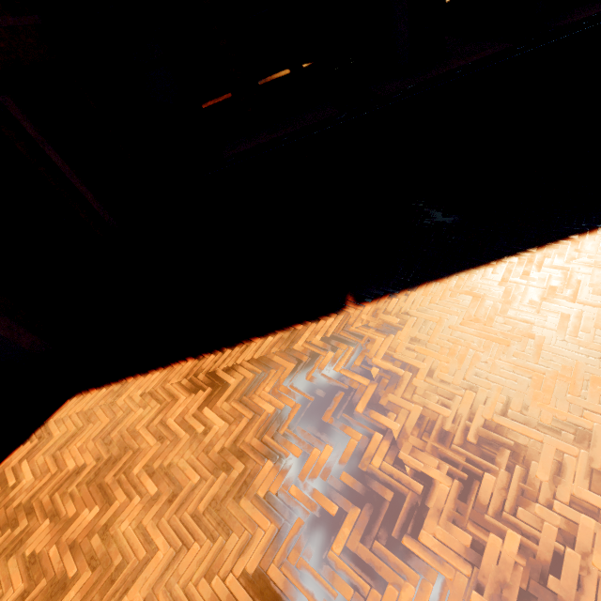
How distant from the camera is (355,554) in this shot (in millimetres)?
2244

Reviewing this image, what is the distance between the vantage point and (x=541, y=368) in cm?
272

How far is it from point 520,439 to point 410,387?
0.91 m

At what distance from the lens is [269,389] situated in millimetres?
3410

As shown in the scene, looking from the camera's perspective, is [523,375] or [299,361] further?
[299,361]

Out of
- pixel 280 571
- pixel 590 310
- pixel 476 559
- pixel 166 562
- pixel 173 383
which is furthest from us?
pixel 173 383

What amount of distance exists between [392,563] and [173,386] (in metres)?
2.97

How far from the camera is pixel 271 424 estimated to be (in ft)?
10.2

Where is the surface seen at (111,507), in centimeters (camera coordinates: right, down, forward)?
(-191, 209, 304)

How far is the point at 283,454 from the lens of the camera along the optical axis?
2889 millimetres

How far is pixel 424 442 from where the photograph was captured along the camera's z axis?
2598 millimetres

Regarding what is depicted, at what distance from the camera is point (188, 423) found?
344 cm

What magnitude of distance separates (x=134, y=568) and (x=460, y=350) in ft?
11.8

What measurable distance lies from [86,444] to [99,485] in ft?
2.11

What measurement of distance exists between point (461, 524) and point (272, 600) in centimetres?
149

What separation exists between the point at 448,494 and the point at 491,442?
55 cm

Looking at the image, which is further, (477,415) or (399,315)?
(399,315)

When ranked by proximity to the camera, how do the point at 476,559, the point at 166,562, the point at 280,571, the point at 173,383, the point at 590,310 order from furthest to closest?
the point at 173,383
the point at 590,310
the point at 166,562
the point at 280,571
the point at 476,559

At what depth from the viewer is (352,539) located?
2305 millimetres

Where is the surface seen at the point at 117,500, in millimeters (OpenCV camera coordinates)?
(-1866, 2039, 3070)

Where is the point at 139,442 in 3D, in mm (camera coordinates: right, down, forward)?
(-1850, 1634, 3451)

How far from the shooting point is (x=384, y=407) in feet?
9.52

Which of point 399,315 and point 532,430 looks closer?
point 532,430
